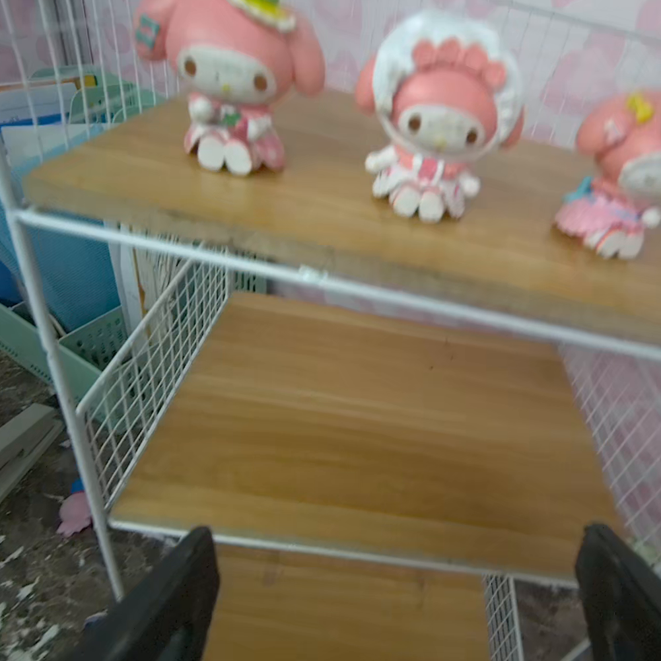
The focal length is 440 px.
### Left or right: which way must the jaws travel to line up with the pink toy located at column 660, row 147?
Right.

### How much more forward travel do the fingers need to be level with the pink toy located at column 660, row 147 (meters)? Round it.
~0.09 m.

